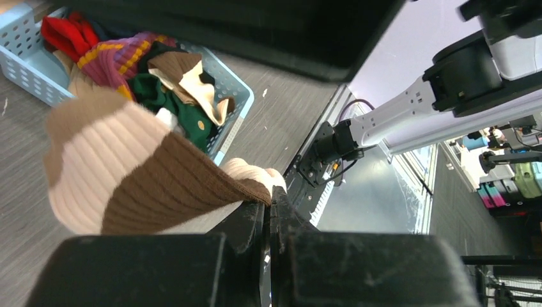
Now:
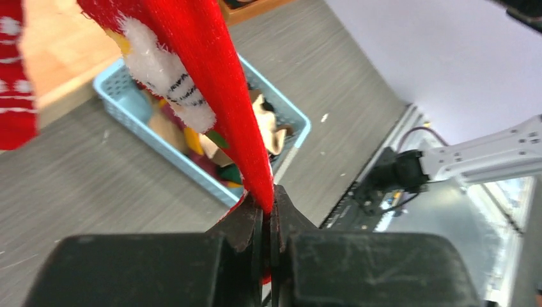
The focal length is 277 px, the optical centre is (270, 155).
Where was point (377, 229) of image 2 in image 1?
[321, 199]
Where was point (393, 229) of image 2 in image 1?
[335, 199]
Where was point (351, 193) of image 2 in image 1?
[295, 166]
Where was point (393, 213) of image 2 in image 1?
[334, 183]
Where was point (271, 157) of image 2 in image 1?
[217, 128]
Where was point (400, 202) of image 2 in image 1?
[339, 172]
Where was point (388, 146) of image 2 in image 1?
[326, 121]
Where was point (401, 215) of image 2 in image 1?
[341, 184]
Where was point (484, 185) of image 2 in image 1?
[404, 155]
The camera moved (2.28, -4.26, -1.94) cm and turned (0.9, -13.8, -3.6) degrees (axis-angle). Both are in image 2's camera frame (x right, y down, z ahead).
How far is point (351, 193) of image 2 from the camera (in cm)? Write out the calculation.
Same point in image 1: (295, 166)
Lens distortion: small
Without the rotation = (295, 166) rotated by (-0.9, 13.8, 3.6) degrees = (364, 175)
Parallax in y = 175 - 193 = -18 px
Pixels from centre = 175 - 155 = 20 px
Depth = (focal length * move down - pixels from centre * move ahead) / parallax = (277 * (-4.26) - 20 * (-1.94)) / (-18) = (-1180.02 - (-38.8)) / (-18) = -1141.22 / (-18) = 63.4 cm
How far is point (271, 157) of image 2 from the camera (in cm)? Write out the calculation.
Same point in image 1: (217, 128)
Lens distortion: small
Without the rotation = (217, 128) rotated by (-0.9, 13.8, 3.6) degrees = (286, 132)
Parallax in y = 132 - 157 = -25 px
Pixels from centre = 132 - 155 = -23 px
Depth = (focal length * move down - pixels from centre * move ahead) / parallax = (277 * (-4.26) - (-23) * (-1.94)) / (-25) = (-1180.02 - 44.62) / (-25) = -1224.64 / (-25) = 49.0 cm
